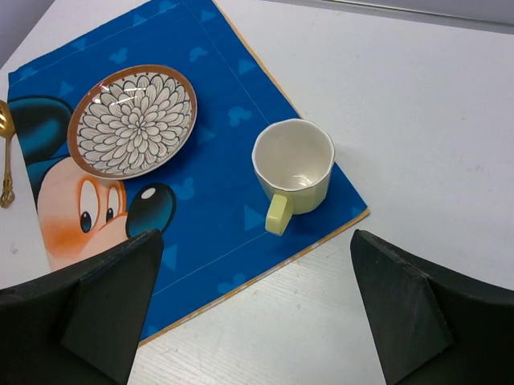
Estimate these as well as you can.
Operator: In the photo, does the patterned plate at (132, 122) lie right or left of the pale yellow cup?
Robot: left
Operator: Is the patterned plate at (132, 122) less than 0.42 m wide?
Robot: yes
